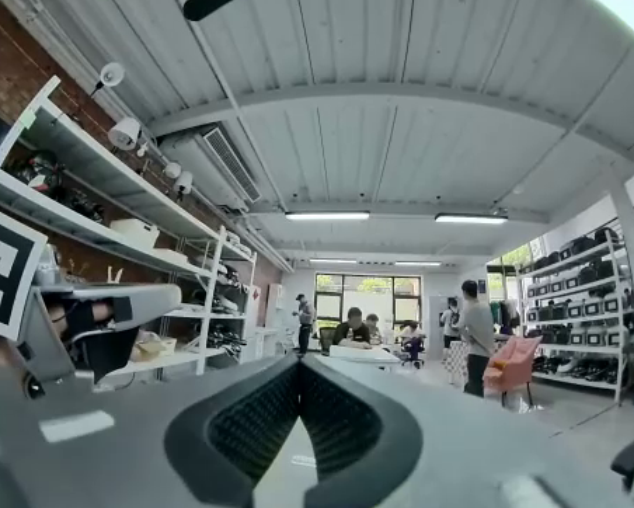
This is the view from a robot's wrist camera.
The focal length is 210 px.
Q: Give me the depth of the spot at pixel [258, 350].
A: The distance from the camera to the spot at pixel [258, 350] is 351.6 cm.
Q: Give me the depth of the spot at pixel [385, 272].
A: The distance from the camera to the spot at pixel [385, 272] is 565.5 cm.
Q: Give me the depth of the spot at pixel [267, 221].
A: The distance from the camera to the spot at pixel [267, 221] is 405.2 cm.
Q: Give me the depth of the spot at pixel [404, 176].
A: The distance from the camera to the spot at pixel [404, 176] is 252.2 cm.
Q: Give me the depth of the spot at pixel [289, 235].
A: The distance from the camera to the spot at pixel [289, 235] is 468.3 cm.
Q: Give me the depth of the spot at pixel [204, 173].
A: The distance from the camera to the spot at pixel [204, 173] is 212.5 cm.
